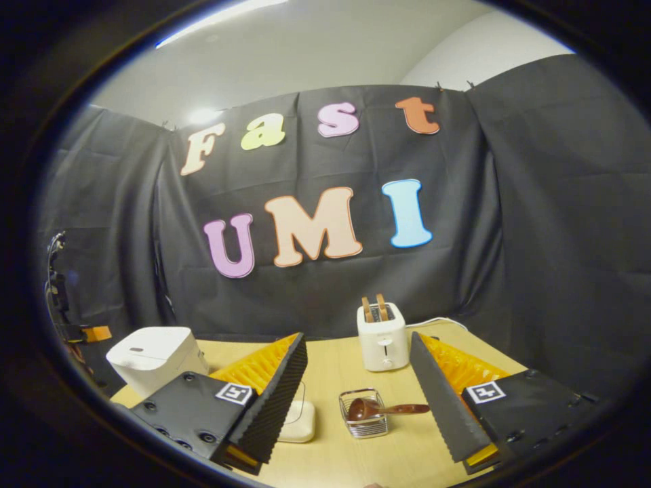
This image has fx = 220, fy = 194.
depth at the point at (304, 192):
875 millimetres.
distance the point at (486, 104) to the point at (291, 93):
1055 millimetres.
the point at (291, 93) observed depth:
934 millimetres.
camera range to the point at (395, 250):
816 millimetres.
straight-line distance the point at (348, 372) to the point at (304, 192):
763 millimetres.
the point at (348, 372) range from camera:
522 millimetres.
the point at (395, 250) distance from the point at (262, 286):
574 millimetres.
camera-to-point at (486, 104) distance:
657 millimetres.
